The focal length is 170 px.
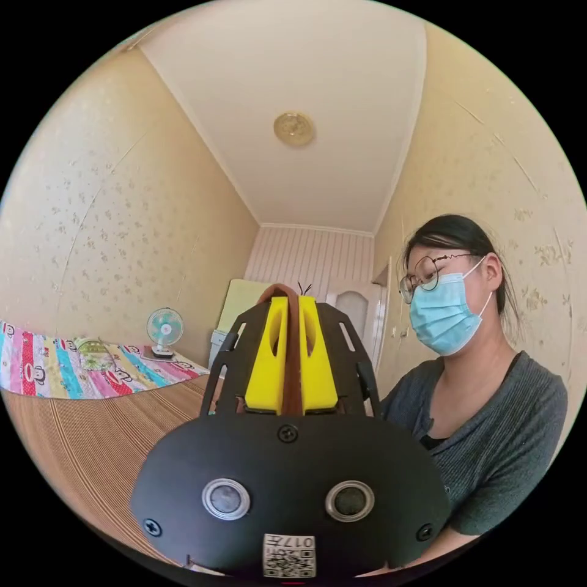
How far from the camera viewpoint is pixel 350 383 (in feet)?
0.221

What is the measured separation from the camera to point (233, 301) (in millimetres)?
2463

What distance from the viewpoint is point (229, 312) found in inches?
95.64

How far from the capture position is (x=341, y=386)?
6.6 centimetres

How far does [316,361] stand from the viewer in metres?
0.077

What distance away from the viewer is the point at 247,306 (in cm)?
242.1

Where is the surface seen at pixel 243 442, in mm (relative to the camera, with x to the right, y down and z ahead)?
(-17, 45, 42)

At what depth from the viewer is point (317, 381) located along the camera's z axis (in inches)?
2.70

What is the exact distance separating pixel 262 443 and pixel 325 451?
2.0 cm

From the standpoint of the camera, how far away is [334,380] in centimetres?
6.9

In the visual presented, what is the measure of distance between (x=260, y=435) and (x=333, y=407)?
3.0 cm

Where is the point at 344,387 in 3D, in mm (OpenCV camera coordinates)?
(20, 38, 66)

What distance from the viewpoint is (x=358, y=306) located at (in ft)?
8.254

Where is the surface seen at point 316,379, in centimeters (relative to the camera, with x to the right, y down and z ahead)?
(0.9, 3.5, 7.0)
